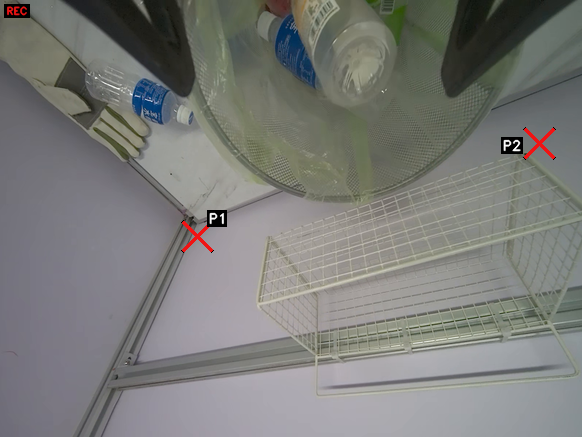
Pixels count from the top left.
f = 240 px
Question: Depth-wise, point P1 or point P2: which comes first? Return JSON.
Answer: {"estimate": "point P2"}

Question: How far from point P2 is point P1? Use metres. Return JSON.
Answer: {"estimate_m": 0.798}

